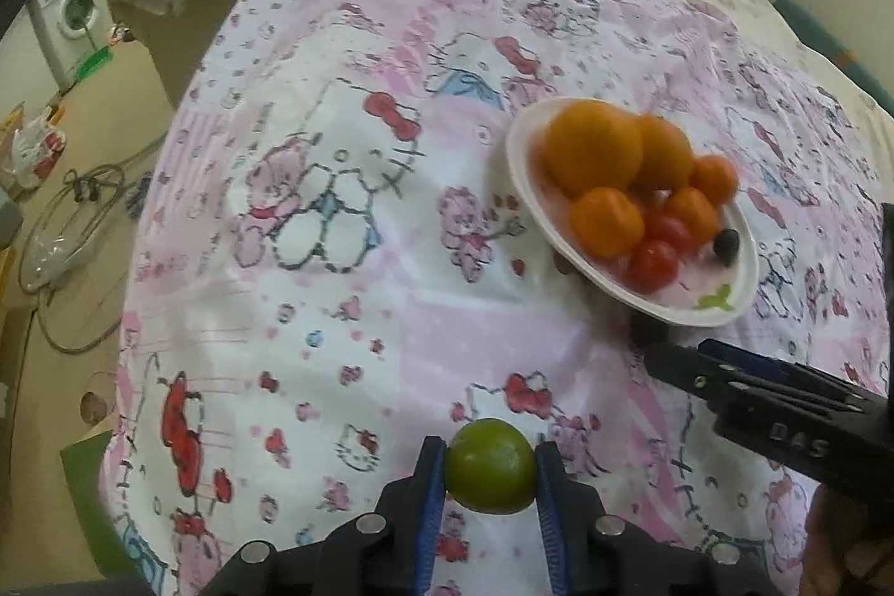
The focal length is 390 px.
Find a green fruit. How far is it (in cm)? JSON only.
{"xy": [487, 461], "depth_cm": 11.1}
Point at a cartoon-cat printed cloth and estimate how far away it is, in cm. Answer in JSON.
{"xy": [344, 282], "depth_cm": 16.6}
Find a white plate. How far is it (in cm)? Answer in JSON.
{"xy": [712, 294], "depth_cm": 22.5}
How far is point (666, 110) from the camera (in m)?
0.292
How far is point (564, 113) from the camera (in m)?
0.199
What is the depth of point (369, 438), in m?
0.150
